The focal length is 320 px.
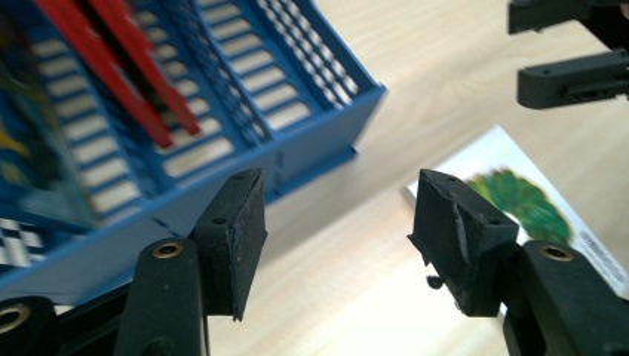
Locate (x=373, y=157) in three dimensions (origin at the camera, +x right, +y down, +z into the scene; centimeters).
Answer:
(5.7, -1.8, 30.3)

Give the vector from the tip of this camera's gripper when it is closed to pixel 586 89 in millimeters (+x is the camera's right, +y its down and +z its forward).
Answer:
(117, -48, 36)

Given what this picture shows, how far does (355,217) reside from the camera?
0.278 m

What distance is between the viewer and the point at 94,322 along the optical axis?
6.3 cm

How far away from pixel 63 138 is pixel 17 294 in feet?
0.477

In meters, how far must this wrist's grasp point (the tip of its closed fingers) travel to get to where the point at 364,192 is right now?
0.180

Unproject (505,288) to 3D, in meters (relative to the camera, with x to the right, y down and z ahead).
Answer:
(0.042, 0.024, 0.070)

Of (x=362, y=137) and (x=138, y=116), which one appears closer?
(x=138, y=116)

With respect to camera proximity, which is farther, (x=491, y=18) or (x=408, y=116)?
(x=491, y=18)

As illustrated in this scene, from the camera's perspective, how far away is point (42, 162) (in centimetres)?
21.0

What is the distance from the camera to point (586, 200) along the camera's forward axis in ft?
1.044

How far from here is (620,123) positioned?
0.360 m

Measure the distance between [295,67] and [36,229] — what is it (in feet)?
0.812

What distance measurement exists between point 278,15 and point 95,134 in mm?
193

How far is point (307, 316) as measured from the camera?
24.4 centimetres

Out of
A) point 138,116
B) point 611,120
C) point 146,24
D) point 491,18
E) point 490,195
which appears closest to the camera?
point 138,116

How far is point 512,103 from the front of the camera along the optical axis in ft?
1.158

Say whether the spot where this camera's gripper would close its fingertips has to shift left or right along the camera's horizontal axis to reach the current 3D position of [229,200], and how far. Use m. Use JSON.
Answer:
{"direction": "left", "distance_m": 0.032}

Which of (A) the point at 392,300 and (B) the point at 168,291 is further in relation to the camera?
(A) the point at 392,300

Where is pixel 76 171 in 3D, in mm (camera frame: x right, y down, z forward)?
(-187, -5, 252)

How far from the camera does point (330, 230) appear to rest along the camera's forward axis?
27.1 cm

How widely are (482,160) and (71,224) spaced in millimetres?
333

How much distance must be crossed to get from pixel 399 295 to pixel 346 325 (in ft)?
0.164

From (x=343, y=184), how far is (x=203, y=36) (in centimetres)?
16.3

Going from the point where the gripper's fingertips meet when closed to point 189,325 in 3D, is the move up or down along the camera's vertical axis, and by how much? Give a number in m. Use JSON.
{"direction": "down", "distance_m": 0.017}

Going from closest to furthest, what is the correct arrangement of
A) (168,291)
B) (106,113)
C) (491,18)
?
(168,291) → (106,113) → (491,18)

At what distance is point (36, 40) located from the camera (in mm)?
300
